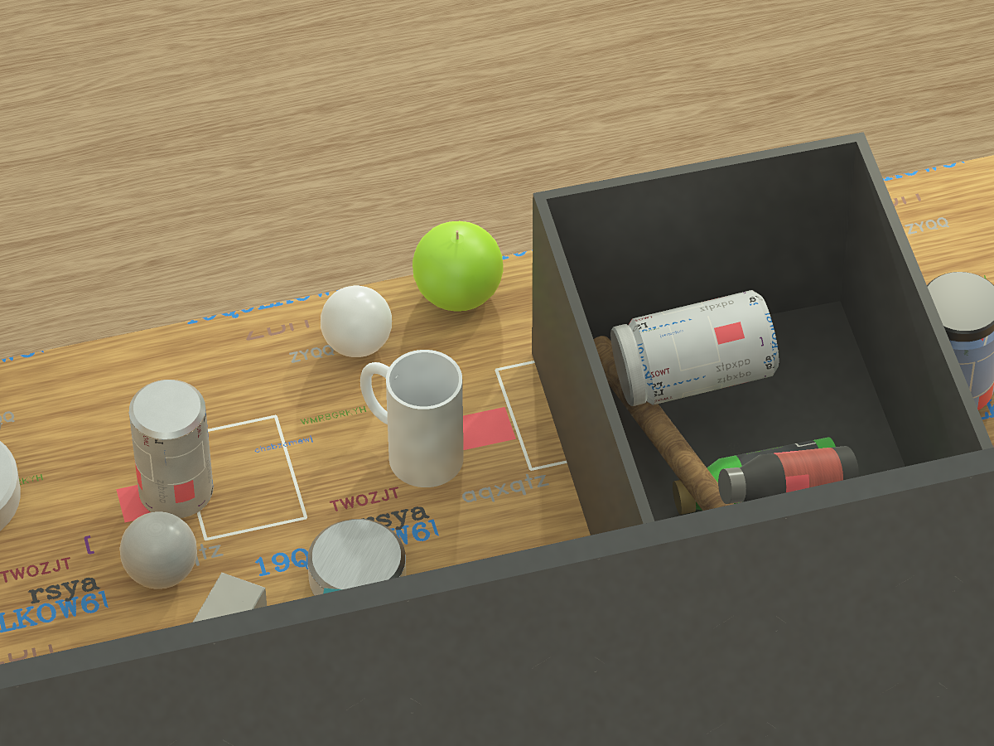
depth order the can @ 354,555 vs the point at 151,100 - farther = The point at 151,100.
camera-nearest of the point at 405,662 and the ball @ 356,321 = The point at 405,662.
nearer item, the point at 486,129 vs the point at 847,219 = The point at 847,219.
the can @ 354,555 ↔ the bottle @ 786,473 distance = 0.38 m.
